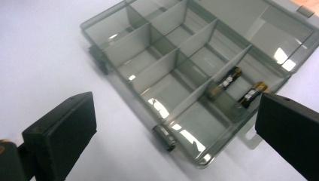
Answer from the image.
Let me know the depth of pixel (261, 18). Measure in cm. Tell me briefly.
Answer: The camera is separated from pixel (261, 18) by 24.4 cm.
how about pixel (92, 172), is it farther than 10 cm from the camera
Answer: Yes.
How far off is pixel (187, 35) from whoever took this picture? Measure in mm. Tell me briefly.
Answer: Seen from the camera, pixel (187, 35) lies at a depth of 233 mm.
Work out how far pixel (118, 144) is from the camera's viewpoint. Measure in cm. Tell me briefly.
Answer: The camera sees pixel (118, 144) at a depth of 17.6 cm.
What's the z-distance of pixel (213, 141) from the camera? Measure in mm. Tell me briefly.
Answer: The camera sees pixel (213, 141) at a depth of 174 mm.
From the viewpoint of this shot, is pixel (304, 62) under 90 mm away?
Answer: No.
